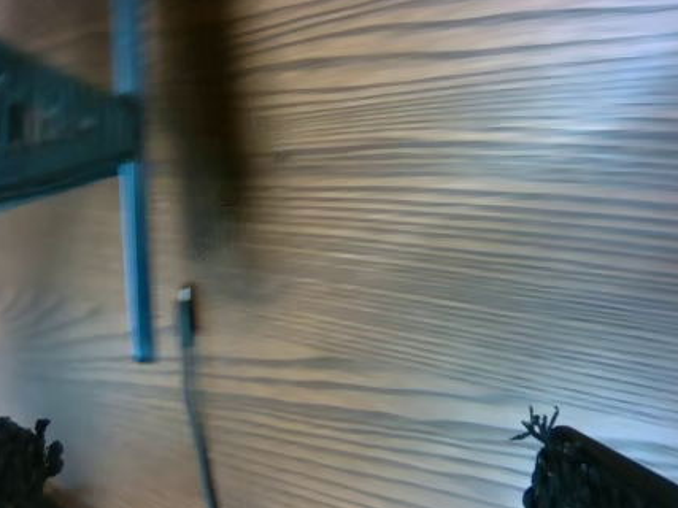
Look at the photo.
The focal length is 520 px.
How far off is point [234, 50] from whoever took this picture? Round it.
22 cm
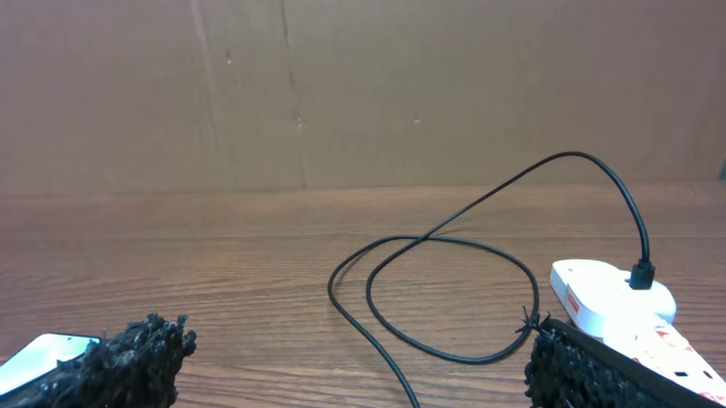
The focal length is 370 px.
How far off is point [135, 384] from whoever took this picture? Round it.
8 cm
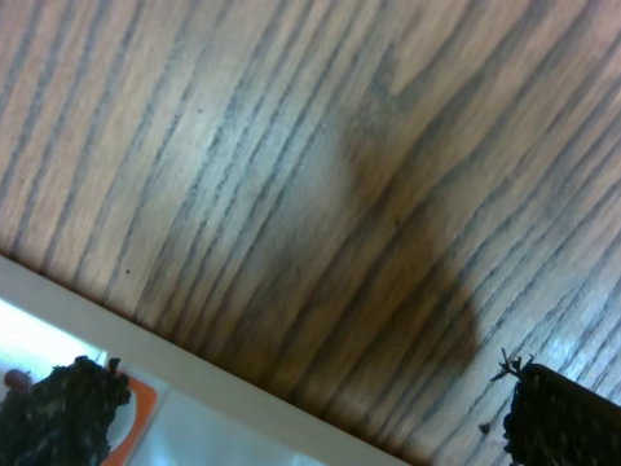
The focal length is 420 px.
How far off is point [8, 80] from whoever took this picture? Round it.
11 cm
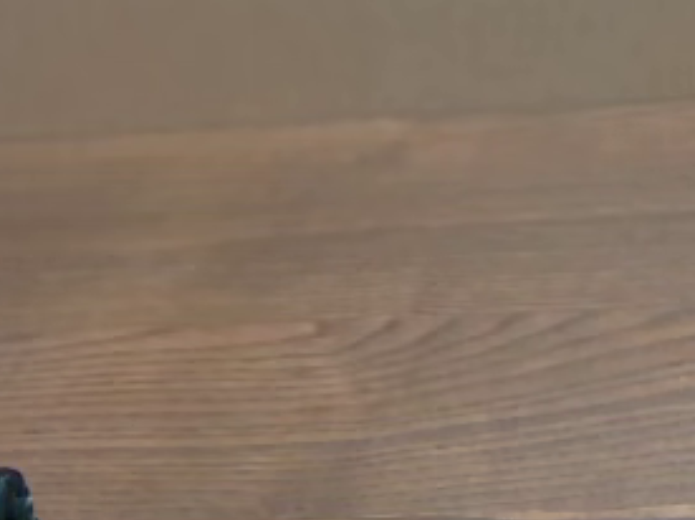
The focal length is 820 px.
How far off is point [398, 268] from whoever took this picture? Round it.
44 cm
